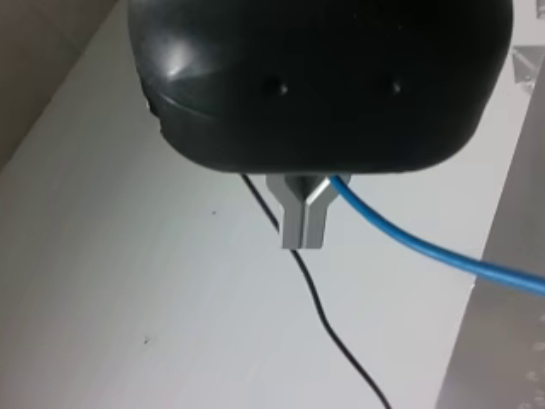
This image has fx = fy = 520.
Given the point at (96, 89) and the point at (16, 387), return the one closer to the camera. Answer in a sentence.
That's the point at (16, 387).
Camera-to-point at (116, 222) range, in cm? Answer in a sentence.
It's roughly 163 centimetres from the lens.
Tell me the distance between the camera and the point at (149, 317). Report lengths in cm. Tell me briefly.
Roughly 134 centimetres from the viewpoint.
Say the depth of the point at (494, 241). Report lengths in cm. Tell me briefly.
38 centimetres.
